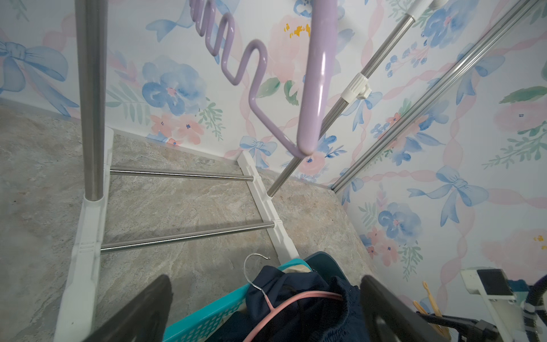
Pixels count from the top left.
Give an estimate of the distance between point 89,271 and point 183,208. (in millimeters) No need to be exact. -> approximately 200 millimeters
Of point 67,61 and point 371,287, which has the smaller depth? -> point 371,287
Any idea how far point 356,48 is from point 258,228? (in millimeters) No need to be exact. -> approximately 551 millimeters
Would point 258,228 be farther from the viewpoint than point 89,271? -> yes
